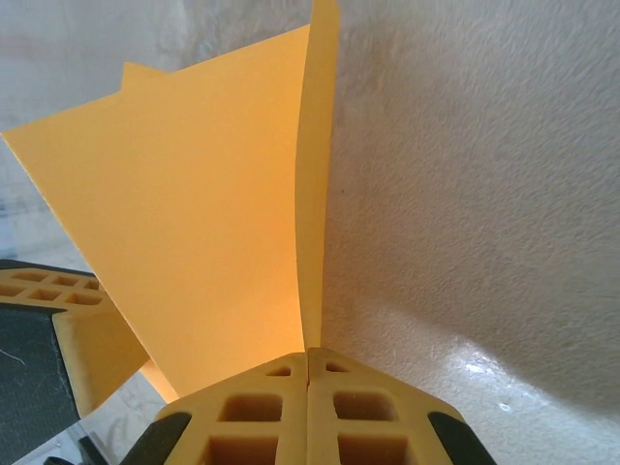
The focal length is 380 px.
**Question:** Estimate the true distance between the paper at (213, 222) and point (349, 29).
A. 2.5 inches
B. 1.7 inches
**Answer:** A.

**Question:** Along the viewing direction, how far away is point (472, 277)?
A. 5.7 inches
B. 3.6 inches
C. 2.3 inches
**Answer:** B.

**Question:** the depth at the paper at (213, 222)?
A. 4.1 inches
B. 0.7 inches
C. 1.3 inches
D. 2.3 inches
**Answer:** A.

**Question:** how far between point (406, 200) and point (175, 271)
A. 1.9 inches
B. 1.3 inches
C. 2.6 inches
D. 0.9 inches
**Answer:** C.

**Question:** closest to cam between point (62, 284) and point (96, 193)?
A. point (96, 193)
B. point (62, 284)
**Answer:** A.

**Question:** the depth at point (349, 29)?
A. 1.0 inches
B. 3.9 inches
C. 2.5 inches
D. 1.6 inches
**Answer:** B.

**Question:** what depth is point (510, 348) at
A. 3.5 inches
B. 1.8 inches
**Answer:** A.

